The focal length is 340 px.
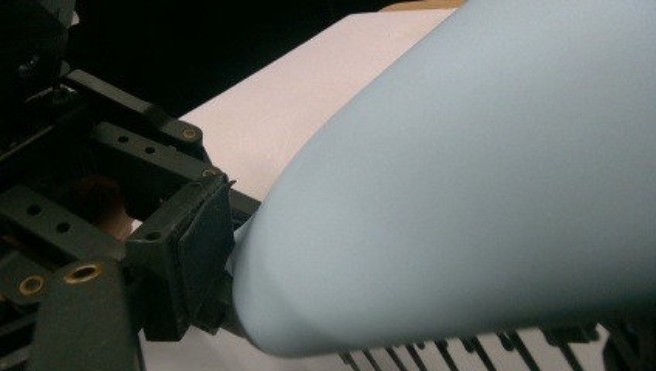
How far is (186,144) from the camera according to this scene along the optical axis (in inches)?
4.78

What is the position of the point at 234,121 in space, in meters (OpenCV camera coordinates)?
(-0.109, -0.075, 0.393)

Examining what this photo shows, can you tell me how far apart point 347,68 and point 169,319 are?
0.371 meters

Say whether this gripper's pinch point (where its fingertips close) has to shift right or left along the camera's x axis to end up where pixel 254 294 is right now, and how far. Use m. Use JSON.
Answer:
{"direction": "left", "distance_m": 0.026}

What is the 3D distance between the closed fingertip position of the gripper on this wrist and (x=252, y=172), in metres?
0.193

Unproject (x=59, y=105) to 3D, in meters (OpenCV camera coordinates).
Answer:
(-0.084, -0.025, 0.105)

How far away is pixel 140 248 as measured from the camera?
0.073m

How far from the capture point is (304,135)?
311mm

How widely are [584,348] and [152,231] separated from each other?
147mm

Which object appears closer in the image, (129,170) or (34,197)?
(34,197)

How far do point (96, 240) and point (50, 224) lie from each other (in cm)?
1.1

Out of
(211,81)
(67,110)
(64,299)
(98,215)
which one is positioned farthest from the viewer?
(211,81)

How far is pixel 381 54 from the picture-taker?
0.400m

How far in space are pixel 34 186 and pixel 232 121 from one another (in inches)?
11.98

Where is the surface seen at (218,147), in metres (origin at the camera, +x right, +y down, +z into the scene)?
(-0.113, -0.039, 0.350)

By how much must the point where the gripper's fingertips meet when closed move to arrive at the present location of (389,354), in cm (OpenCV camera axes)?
(1.7, 6.5, 2.9)

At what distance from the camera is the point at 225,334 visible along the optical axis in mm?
175

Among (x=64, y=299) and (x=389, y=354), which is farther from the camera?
(x=389, y=354)

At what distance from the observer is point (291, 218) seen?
70 millimetres

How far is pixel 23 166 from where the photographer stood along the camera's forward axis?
0.314ft

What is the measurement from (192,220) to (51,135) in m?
0.057

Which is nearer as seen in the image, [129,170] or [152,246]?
[152,246]

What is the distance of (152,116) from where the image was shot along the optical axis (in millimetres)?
121

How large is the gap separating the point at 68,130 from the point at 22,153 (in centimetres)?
1.5

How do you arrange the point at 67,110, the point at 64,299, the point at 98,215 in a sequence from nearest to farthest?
the point at 64,299 < the point at 67,110 < the point at 98,215

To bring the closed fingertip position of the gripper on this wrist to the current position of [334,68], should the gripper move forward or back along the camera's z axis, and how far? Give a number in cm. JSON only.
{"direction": "forward", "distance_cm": 30.3}

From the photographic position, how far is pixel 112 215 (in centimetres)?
14.2
